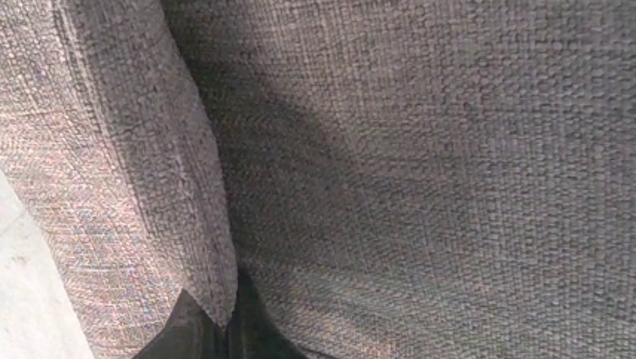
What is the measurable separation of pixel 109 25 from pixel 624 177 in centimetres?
8.2

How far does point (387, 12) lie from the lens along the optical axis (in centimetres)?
9.6

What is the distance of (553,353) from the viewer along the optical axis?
0.117m

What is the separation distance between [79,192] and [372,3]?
7.8 centimetres

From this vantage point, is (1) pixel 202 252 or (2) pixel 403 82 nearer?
(2) pixel 403 82

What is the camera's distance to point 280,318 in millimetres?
146

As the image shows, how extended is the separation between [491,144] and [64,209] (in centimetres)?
9.4

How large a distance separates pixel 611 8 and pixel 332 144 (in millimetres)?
46

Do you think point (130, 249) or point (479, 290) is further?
point (130, 249)

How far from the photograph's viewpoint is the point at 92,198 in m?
0.136

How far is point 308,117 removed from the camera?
0.368 ft

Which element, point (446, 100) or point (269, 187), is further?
point (269, 187)

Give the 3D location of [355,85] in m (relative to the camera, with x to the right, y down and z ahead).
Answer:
(0.006, -0.015, 0.104)

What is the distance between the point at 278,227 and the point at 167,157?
0.028 meters

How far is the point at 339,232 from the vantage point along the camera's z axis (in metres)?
0.125

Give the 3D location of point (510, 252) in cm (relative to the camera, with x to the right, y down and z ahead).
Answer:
(3.1, 1.2, 10.9)

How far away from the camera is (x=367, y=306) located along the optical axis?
133mm

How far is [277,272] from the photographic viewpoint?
0.454 feet

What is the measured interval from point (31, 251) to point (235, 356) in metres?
0.122

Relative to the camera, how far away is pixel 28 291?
0.207 m

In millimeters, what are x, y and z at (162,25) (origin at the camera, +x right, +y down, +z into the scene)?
(-27, -27, 110)
